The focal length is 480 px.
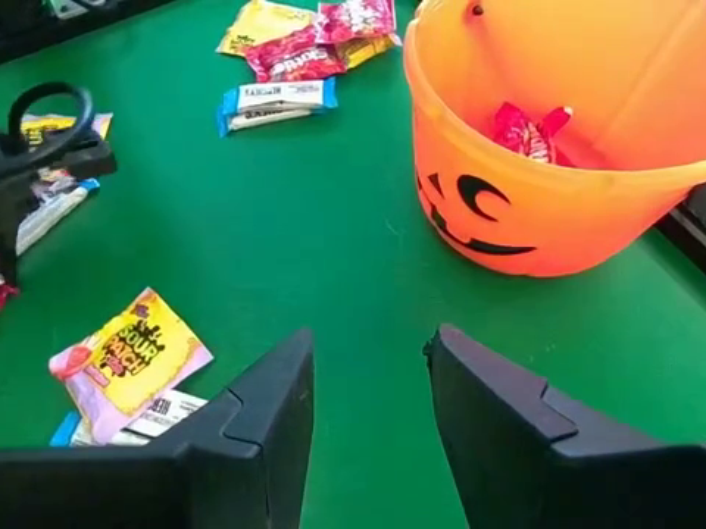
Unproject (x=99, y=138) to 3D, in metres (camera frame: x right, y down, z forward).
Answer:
(-0.168, -0.083, 0.306)

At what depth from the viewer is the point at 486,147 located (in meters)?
0.21

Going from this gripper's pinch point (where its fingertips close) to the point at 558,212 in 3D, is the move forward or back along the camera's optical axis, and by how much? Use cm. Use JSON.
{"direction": "forward", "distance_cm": 12.1}

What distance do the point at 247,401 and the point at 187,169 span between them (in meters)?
0.35

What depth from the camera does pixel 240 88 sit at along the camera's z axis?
0.41 metres

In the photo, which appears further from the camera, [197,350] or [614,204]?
[197,350]

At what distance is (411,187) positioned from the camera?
1.214 feet

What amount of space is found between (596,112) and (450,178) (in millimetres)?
166

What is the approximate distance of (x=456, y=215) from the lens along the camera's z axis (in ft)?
0.92

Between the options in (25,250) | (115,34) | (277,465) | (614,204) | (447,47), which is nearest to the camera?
(277,465)

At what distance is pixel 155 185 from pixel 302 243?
13.6 centimetres

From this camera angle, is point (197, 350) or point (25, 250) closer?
point (197, 350)

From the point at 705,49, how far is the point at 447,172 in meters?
0.16

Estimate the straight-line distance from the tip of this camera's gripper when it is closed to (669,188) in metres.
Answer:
0.17

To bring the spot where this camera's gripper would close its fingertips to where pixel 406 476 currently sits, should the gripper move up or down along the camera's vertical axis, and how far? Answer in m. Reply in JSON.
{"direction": "down", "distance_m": 0.103}

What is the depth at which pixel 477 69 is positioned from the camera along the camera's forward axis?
1.090 ft

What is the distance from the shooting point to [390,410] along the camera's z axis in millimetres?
290

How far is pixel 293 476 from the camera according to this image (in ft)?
0.25

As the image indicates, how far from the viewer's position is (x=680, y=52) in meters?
0.28

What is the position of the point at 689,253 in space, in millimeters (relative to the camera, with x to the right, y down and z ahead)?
(228, -8, 332)

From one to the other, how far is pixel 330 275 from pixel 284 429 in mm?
269

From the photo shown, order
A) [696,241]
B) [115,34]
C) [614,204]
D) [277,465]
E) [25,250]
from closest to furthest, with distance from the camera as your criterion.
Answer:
[277,465], [614,204], [696,241], [25,250], [115,34]

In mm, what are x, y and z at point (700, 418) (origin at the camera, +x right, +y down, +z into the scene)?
(202, 89, 284)

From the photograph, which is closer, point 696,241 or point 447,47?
point 447,47

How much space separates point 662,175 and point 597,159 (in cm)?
17.1

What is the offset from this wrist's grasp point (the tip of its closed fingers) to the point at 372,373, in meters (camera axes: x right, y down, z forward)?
(0.007, 0.050, 0.192)

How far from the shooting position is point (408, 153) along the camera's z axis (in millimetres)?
386
